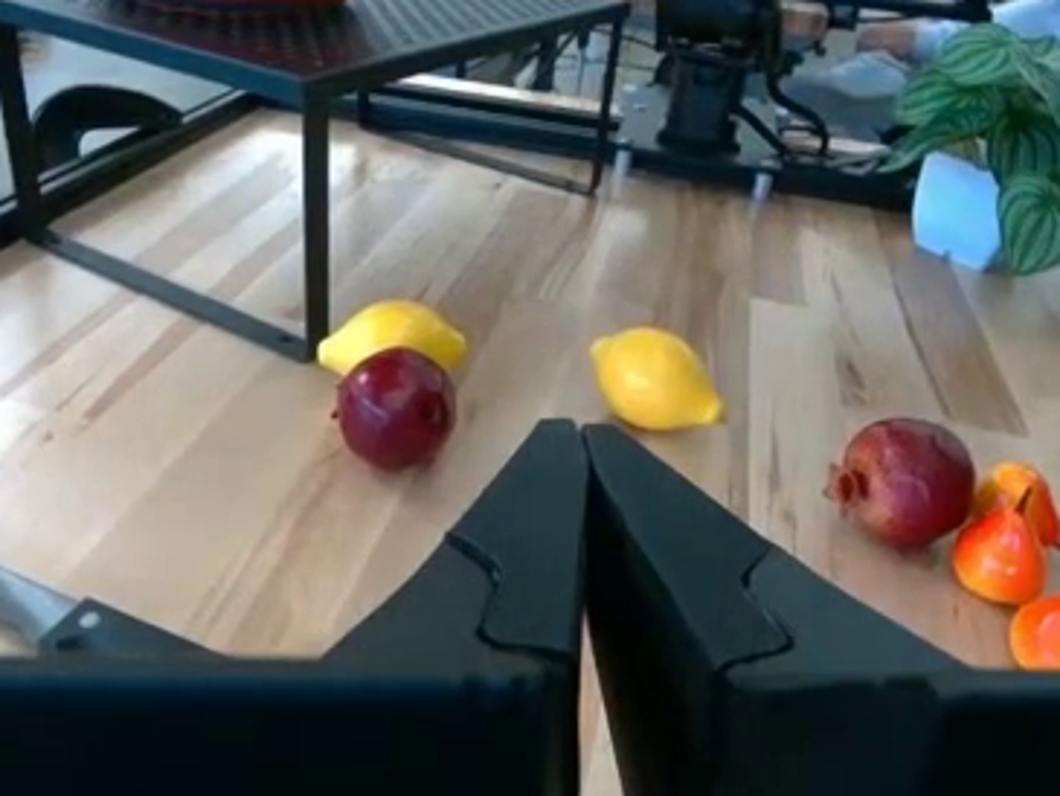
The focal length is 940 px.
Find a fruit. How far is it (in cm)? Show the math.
Position in the image: (901, 486)
Opposite edges: (870, 529), (945, 429)
Span in pixels = sqrt((945 - 870)**2 + (529 - 429)**2) = 125 px
Physical span ~ 4.9 cm
Depth = focal length * physical span / span in pixels = 940 * 4.9 / 125 = 36.8 cm
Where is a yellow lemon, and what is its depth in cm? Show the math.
Position in the image: (649, 370)
Opposite edges: (639, 329), (672, 428)
Span in pixels = sqrt((672 - 639)**2 + (428 - 329)**2) = 104 px
Physical span ~ 4.7 cm
Depth = focal length * physical span / span in pixels = 940 * 4.7 / 104 = 42.5 cm
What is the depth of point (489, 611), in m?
0.064
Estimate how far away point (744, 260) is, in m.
0.616
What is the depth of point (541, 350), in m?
0.482
